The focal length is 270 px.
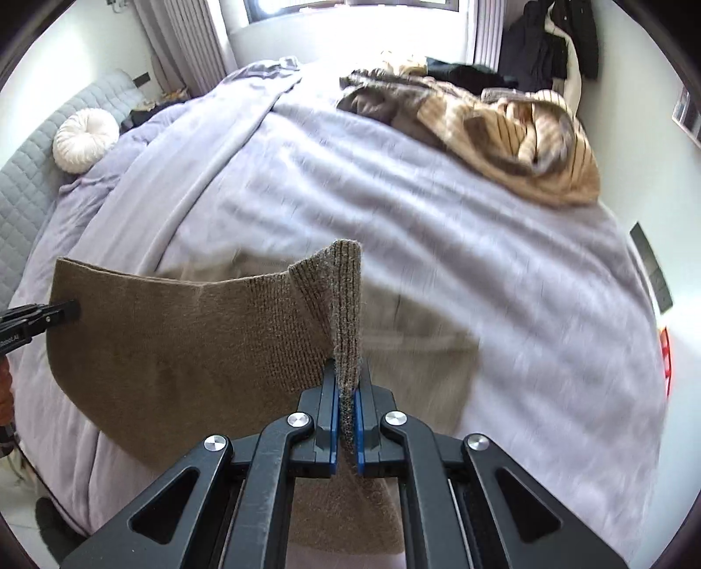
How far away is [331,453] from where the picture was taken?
0.229 feet

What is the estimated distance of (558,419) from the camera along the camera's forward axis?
201 mm

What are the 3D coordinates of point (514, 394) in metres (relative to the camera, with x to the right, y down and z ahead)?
(0.187, 0.106, 0.241)

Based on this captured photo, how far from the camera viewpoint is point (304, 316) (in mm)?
132

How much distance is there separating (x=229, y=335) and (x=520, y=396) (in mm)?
291

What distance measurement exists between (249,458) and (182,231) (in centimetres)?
46.6

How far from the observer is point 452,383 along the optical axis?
0.260 metres

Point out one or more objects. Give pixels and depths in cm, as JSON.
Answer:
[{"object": "garment", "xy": [184, 333], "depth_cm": 15.4}]

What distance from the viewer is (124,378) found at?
164 mm

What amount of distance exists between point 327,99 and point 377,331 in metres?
0.672

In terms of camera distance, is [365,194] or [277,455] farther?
[365,194]

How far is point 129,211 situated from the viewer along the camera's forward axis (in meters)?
0.462

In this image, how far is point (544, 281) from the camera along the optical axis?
264 mm

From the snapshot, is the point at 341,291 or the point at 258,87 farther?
the point at 258,87

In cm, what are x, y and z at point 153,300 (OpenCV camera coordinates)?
(-14.1, 0.1, 16.1)

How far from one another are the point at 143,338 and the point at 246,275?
19.3 cm

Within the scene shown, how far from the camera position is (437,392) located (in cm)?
25.5
